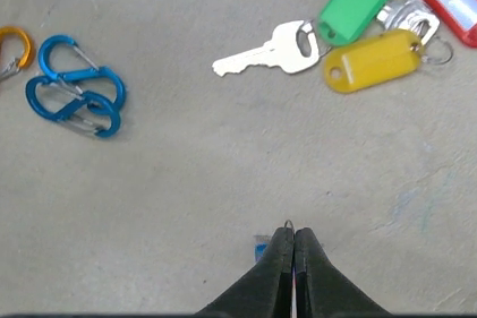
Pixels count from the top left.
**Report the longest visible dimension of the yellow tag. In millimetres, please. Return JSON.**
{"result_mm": 49}

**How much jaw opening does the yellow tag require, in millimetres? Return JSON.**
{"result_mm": 22}

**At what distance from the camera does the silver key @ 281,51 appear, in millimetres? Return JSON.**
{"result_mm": 220}

